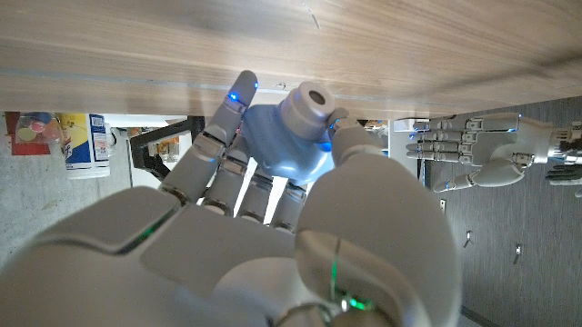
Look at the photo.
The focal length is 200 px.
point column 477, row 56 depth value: 26.1 centimetres
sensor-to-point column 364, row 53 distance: 23.2 centimetres
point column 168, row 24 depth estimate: 16.3 centimetres
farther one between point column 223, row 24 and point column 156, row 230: point column 223, row 24
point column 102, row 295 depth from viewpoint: 4.7 centimetres
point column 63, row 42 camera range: 17.9 centimetres
